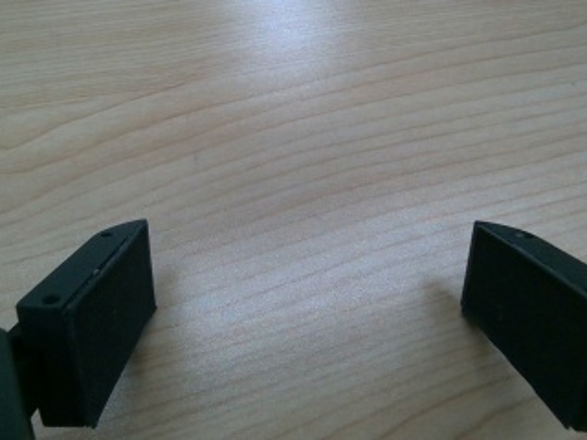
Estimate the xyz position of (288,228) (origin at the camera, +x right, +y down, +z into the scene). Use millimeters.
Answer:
(-1, 2, 113)

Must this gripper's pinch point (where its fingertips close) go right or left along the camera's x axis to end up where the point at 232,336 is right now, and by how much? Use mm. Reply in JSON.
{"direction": "left", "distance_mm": 19}

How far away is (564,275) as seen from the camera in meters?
0.07

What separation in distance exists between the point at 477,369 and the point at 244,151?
88 millimetres

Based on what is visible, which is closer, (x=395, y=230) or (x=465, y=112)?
(x=395, y=230)

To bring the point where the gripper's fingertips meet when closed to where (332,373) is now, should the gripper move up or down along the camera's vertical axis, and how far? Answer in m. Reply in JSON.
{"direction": "down", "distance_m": 0.029}

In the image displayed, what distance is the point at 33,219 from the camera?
11.0 cm

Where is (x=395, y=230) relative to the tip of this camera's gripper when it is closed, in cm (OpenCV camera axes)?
(2.5, -0.5, 0.1)

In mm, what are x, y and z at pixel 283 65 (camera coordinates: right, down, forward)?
(-4, -56, 145)

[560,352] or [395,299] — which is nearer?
[560,352]

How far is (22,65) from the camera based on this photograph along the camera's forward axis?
13.9 centimetres

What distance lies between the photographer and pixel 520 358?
77 mm

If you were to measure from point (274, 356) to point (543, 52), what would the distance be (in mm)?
149

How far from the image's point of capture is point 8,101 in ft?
0.43

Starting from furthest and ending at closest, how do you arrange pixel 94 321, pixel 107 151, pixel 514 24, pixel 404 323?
pixel 514 24 > pixel 107 151 > pixel 404 323 > pixel 94 321

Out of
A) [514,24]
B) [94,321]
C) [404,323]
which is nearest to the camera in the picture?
[94,321]

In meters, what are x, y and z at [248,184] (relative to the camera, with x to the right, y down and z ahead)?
(-0.014, -0.011, 0.119)

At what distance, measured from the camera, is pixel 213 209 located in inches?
4.52

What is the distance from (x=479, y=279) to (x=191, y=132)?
3.67 inches

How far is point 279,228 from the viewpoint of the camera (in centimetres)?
11.3

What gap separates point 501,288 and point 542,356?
14mm

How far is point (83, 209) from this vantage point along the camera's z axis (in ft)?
0.37

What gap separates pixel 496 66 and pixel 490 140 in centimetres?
3.6

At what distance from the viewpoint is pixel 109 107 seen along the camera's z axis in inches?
5.18

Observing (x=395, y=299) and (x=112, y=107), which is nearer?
(x=395, y=299)

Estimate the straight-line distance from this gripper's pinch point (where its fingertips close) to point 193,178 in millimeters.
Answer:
40

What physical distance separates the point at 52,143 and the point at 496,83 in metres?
0.15
